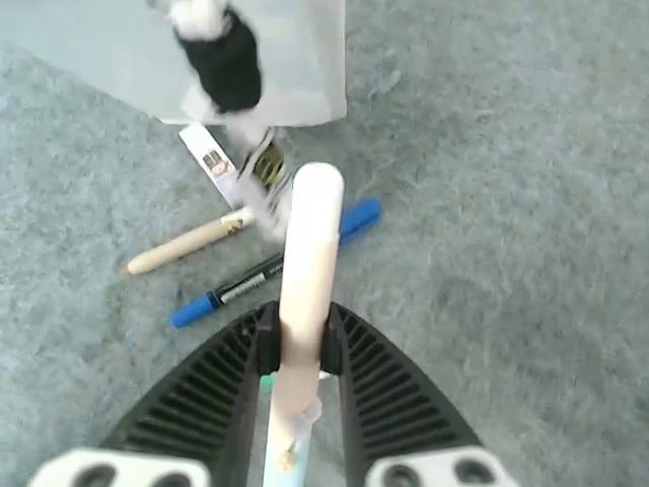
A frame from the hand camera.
The estimated depth of the cream pen near (304,254) from the camera is 123 millimeters.
In this photo, of the spot at pixel (405,466) and the pale pen near (309,228), the one closer to the camera is the spot at pixel (405,466).
Given the spot at pixel (472,279) and the spot at pixel (593,78), the farther one from the lens is the spot at pixel (593,78).
